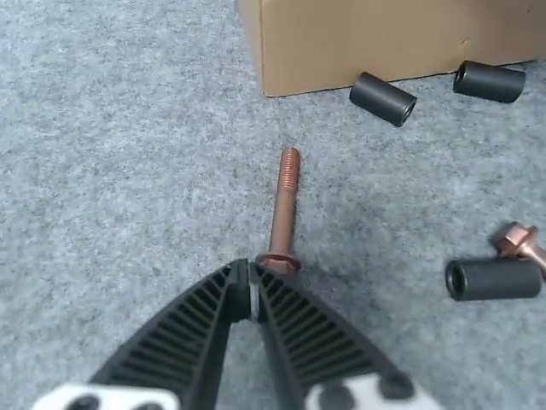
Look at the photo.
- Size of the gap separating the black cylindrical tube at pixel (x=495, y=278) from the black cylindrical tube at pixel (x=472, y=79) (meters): 0.107
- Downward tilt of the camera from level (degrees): 62
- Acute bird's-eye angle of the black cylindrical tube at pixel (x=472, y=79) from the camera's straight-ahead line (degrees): 74
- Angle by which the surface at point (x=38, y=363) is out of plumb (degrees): 90
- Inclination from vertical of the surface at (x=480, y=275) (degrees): 87
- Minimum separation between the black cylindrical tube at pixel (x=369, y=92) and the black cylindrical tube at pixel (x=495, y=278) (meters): 0.083
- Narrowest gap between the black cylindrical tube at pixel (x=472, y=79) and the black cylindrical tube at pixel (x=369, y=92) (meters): 0.037
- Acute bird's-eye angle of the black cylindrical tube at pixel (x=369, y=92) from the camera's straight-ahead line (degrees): 54
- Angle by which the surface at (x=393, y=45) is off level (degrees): 88
